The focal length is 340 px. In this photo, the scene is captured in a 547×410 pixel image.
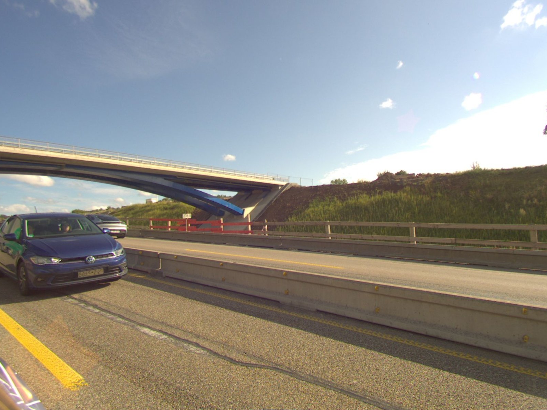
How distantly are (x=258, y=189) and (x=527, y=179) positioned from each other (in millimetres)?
41018

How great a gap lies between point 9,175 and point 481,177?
2296 inches

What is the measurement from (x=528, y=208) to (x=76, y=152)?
49.1 metres

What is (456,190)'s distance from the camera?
44.0 meters

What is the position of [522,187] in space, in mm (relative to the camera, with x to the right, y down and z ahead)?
(28701, -1992, 39008)

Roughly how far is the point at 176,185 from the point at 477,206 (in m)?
40.0

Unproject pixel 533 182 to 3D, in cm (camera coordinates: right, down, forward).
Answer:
(2977, -247, 3887)

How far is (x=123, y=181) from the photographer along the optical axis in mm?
46897

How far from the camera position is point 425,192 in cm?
4585

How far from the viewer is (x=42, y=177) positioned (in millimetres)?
43268

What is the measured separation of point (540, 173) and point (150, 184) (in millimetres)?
49305

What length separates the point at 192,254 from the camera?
37.9 ft

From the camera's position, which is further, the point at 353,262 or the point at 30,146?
the point at 30,146

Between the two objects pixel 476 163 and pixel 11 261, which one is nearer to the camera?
pixel 11 261

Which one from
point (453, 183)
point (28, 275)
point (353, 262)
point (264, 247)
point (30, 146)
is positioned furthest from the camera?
point (453, 183)

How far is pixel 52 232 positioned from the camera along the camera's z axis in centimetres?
850

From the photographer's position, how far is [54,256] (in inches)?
262

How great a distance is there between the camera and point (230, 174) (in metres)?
56.4

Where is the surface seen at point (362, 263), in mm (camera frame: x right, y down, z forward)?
(2559, 1633, 9825)

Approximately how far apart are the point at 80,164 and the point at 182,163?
44.0ft

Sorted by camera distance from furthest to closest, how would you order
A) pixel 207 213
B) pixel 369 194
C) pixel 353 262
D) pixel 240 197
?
pixel 240 197
pixel 207 213
pixel 369 194
pixel 353 262

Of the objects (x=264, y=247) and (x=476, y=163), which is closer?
(x=264, y=247)

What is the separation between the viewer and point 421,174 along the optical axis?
51.1 metres
